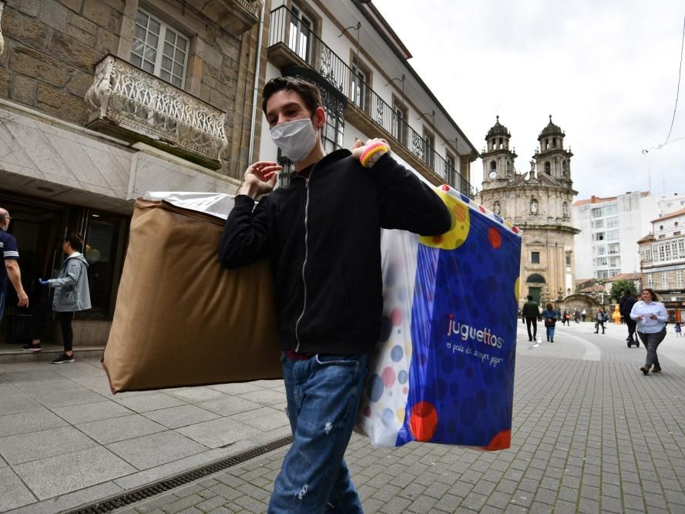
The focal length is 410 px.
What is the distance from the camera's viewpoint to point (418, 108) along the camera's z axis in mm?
19216

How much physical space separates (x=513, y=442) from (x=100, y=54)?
9175 mm

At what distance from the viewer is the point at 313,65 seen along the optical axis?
41.2 ft

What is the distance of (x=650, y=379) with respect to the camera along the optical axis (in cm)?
855

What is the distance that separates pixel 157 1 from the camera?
8.51m

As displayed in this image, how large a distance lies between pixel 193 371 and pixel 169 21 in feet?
32.3

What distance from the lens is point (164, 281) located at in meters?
1.38

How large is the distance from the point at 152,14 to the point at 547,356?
1365 centimetres

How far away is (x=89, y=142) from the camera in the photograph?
7.13 metres

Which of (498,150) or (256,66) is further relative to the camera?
(498,150)

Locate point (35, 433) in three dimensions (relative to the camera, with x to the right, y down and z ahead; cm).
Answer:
(-274, 157, 356)

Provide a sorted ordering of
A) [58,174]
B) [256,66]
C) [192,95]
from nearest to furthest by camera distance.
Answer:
[58,174], [192,95], [256,66]

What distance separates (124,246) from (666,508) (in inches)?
370

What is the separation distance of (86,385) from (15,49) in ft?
18.5

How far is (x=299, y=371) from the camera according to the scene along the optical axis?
1.51m

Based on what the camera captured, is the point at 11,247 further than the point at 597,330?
No

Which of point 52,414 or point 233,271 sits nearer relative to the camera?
point 233,271

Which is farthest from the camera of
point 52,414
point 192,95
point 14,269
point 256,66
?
point 256,66

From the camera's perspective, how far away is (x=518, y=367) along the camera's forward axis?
32.4 feet

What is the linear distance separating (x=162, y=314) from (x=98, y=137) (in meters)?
7.50

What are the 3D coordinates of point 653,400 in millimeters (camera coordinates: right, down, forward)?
(4835, 2235, 6524)

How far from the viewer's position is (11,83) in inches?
256

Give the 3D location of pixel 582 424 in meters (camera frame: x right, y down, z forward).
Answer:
(2.90, 2.03, 5.05)
